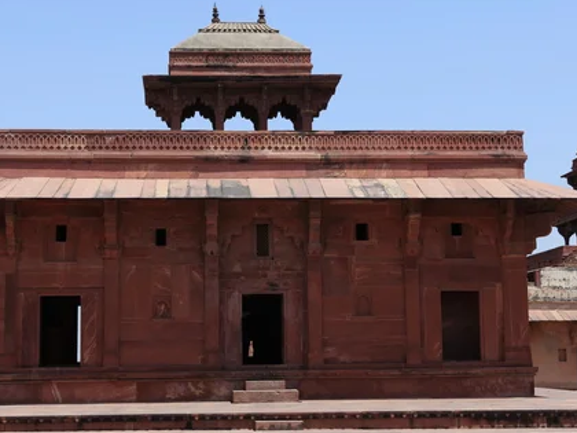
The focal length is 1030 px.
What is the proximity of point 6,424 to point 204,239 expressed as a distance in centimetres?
650

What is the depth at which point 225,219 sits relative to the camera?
22.2 metres

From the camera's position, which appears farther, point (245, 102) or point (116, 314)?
point (245, 102)

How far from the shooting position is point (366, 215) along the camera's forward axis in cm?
2254

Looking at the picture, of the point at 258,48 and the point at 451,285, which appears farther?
the point at 258,48

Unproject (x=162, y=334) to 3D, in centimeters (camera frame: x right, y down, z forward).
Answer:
(-266, 249, 2188)

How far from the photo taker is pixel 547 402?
65.2 feet

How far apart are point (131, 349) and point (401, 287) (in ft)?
19.4

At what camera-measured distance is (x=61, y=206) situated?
21941 millimetres

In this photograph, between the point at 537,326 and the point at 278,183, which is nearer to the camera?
the point at 278,183

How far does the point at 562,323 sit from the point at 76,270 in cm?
1750

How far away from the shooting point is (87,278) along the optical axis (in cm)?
2184

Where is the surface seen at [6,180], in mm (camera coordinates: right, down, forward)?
(-6010, -761, 21973)

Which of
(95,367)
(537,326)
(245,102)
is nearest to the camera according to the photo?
(95,367)

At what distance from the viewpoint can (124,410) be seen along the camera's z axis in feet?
60.5

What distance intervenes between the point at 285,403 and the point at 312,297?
3045 millimetres

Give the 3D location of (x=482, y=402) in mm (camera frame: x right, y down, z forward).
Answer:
(3782, 3607, 20204)

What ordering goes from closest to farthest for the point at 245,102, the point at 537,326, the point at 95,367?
the point at 95,367
the point at 245,102
the point at 537,326

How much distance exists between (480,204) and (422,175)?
1415mm

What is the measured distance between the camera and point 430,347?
73.0 feet

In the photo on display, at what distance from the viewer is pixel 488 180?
22.9m

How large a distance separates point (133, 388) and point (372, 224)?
616 cm

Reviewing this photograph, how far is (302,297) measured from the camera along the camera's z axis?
2228 cm
